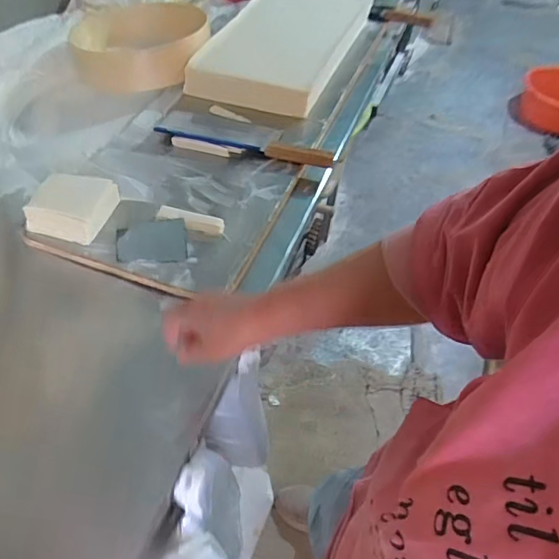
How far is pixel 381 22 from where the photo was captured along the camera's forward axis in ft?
4.577

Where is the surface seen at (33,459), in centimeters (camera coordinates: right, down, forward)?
(-28.7, 20.9, 52.6)

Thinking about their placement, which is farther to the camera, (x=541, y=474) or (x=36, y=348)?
(x=36, y=348)

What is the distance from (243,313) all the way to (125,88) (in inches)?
29.49

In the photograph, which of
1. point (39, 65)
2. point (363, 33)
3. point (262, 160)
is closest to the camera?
point (262, 160)

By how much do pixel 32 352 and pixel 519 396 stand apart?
0.589 m

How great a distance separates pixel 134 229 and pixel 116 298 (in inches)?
4.56

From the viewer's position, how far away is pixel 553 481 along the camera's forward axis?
182 mm

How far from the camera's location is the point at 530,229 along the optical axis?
0.983 feet

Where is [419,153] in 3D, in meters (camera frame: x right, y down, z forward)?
(0.698, -0.633, 2.708)

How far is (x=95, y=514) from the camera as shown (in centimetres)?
50.1

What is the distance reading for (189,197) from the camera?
0.837 meters

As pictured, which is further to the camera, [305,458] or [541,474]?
[305,458]

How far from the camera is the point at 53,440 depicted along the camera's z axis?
543mm

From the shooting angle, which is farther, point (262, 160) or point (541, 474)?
point (262, 160)

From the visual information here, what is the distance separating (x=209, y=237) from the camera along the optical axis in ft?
2.529

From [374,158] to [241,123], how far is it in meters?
1.724

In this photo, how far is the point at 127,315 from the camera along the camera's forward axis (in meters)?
0.676

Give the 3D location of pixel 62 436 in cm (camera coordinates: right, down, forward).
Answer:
(-26.0, 18.8, 54.7)

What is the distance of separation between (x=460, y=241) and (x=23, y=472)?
0.506m

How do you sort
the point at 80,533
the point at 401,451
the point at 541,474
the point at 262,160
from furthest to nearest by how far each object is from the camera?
the point at 262,160 → the point at 80,533 → the point at 401,451 → the point at 541,474

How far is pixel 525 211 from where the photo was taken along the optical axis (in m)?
0.313

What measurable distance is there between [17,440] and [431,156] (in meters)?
2.545
